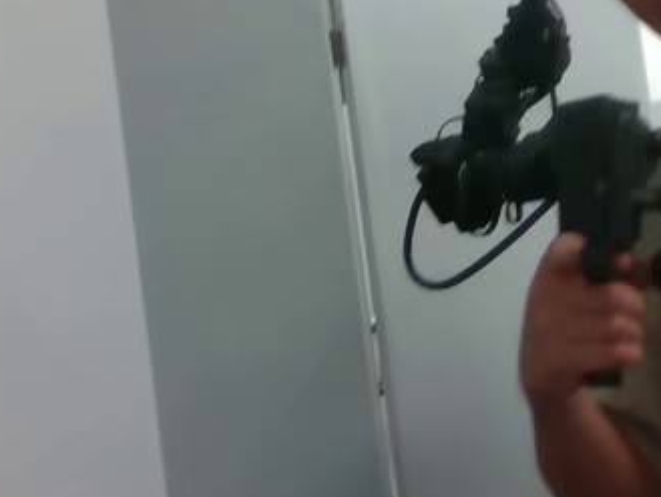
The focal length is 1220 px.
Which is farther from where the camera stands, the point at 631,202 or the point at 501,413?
the point at 501,413

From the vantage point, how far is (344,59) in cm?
137.6

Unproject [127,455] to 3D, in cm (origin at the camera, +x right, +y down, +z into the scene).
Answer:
(-13.1, 13.4, 79.7)

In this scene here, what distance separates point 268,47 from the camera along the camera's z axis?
4.572 feet

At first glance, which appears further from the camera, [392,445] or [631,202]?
[392,445]

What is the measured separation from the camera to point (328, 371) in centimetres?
132.7

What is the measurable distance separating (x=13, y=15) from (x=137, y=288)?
7.69 inches

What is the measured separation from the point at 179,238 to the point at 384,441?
329mm

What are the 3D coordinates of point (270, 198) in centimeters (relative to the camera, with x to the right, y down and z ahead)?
(-6.7, -5.6, 137.0)

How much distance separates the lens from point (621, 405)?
0.911 meters

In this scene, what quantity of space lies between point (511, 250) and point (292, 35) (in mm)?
347

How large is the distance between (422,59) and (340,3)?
0.112m

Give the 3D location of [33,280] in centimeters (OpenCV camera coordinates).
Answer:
(-19.1, 2.1, 79.6)

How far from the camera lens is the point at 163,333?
1.387 meters

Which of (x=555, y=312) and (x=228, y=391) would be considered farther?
(x=228, y=391)

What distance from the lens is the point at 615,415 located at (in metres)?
0.912

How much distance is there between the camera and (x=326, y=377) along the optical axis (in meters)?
1.326

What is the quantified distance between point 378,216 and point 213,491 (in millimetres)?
353

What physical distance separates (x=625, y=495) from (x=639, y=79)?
2.221 ft

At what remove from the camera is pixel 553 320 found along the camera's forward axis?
31.36 inches

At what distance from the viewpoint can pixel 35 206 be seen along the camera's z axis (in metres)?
0.802
